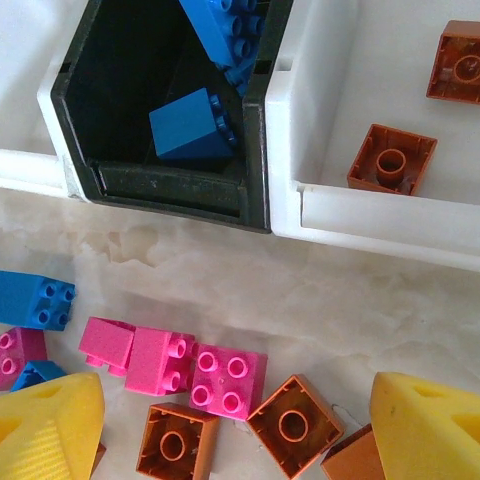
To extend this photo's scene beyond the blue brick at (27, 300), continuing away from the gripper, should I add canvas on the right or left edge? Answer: left
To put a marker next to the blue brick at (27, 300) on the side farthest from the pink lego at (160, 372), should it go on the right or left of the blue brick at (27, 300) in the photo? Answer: left
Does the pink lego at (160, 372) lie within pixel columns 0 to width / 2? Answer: yes
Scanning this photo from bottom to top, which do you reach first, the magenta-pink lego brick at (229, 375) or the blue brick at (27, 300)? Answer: the magenta-pink lego brick
